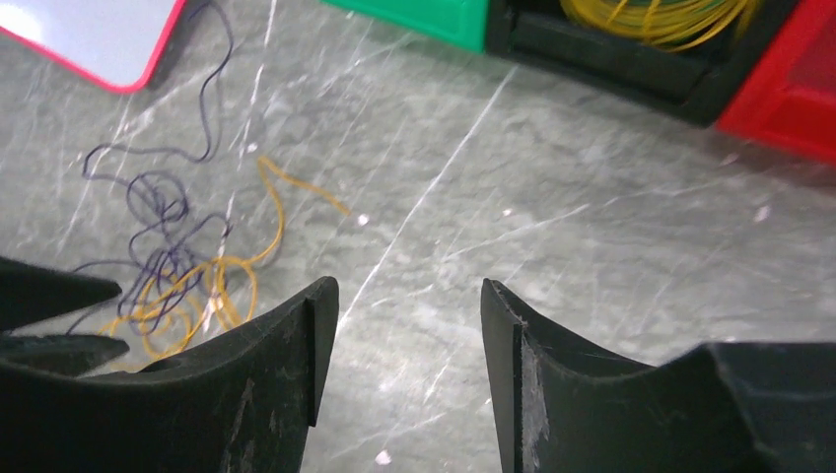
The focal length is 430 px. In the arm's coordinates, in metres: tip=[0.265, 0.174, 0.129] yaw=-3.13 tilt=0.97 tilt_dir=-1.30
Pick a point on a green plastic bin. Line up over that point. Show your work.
Green plastic bin: at (451, 20)
Where the gripper would land: (486, 274)
Gap right in the picture ≈ -0.009 m
Gap up in the picture ≈ 0.141 m
Picture right, in the arm's axes = (cos(yaw), sin(yaw)) = (cos(-3.13), sin(-3.13)) = (-1.000, -0.012)
Picture up, in the arm's axes = (-sin(yaw), cos(yaw)) = (0.012, -1.000)
Move = gap right * picture right + gap up * picture up = -0.009 * (-1.000, -0.012) + 0.141 * (0.012, -1.000) = (0.011, -0.141) m
Target = tip + move = (0.265, 0.174) + (0.011, -0.141) = (0.276, 0.033) m
Distance to move = sqrt(0.011^2 + (-0.141)^2) = 0.141 m
Already lined up (within 0.02 m)? 0.141 >= 0.02, so no
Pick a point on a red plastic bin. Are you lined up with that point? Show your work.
Red plastic bin: at (779, 113)
Where the gripper would land: (486, 274)
Gap right in the picture ≈ 0.136 m
Gap up in the picture ≈ 0.071 m
Picture right, in the arm's axes = (cos(yaw), sin(yaw)) = (cos(-3.13), sin(-3.13)) = (-1.000, -0.012)
Picture up, in the arm's axes = (-sin(yaw), cos(yaw)) = (0.012, -1.000)
Move = gap right * picture right + gap up * picture up = 0.136 * (-1.000, -0.012) + 0.071 * (0.012, -1.000) = (-0.135, -0.073) m
Target = tip + move = (0.265, 0.174) + (-0.135, -0.073) = (0.130, 0.101) m
Distance to move = sqrt((-0.135)^2 + (-0.073)^2) = 0.153 m
Lined up (within 0.02 m)? 0.153 >= 0.02, so no
